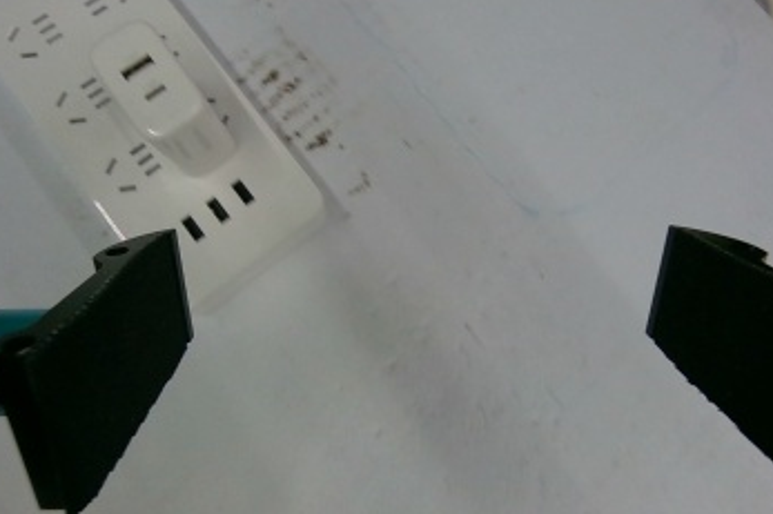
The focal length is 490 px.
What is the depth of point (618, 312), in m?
0.26
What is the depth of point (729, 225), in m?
0.27
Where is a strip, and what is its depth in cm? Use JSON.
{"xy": [255, 219], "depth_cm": 22.4}
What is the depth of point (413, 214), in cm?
25.8
